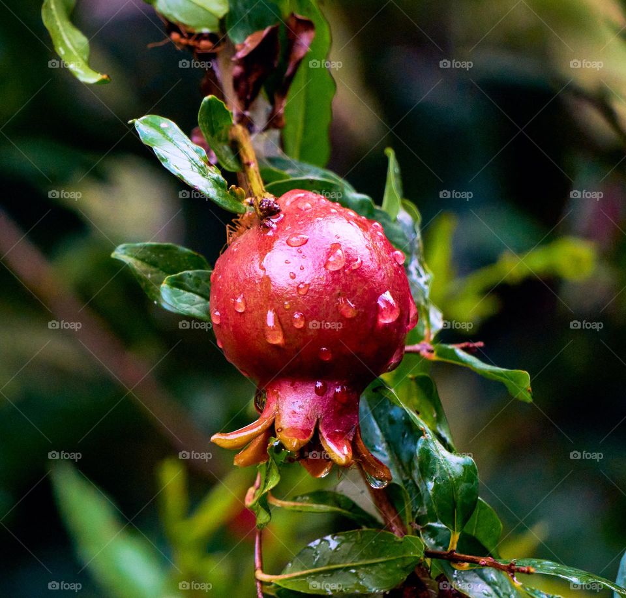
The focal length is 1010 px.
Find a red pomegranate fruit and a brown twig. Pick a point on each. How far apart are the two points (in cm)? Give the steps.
Red pomegranate fruit: pixel (312, 327), depth ≈ 22.1 cm
Brown twig: pixel (477, 561), depth ≈ 24.3 cm
Difference across the image ≈ 7.0 cm
Depth difference = 24.3 - 22.1 = 2.2 cm
Total distance = √(difference across the image² + depth difference²) = √(7.0² + 2.2²) = 7.3 cm
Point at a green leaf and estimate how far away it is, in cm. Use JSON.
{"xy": [353, 563], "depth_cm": 25.2}
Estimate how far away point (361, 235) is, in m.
0.230
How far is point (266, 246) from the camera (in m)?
0.228
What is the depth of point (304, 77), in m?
0.313
